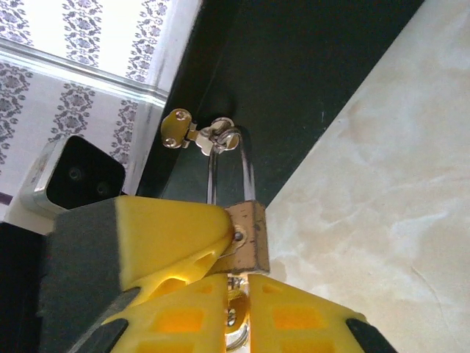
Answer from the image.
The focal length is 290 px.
Q1. How does the arm need to move the fingertips, in the gripper frame, to reach the latch seen at (213,137)? Use cm. A rough figure will do.
A1. left by 1 centimeter, up by 3 centimeters, forward by 6 centimeters

